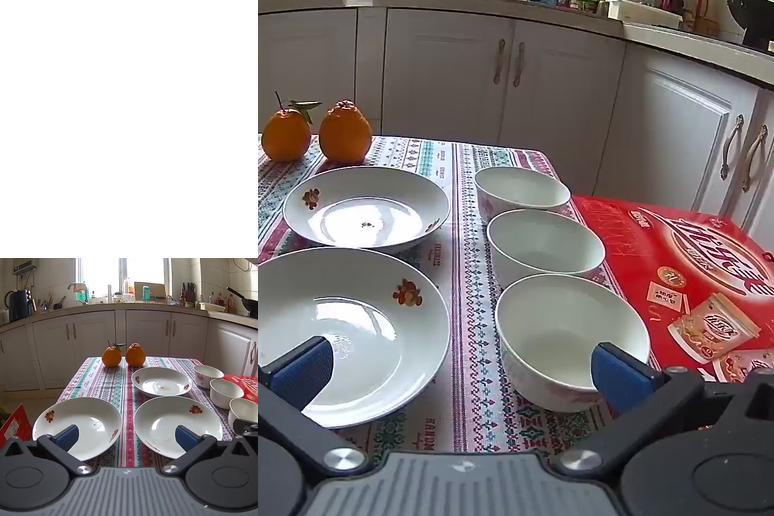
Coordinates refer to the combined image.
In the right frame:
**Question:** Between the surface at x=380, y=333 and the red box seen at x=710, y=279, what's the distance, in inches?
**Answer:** 15.9 inches.

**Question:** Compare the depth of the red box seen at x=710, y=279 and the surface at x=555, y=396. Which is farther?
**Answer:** The red box seen at x=710, y=279.

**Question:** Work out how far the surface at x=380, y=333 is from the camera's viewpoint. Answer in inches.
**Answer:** 11.6 inches.

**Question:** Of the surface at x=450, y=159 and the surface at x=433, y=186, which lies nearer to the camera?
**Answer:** The surface at x=433, y=186.

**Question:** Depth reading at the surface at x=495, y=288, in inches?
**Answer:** 14.8 inches.

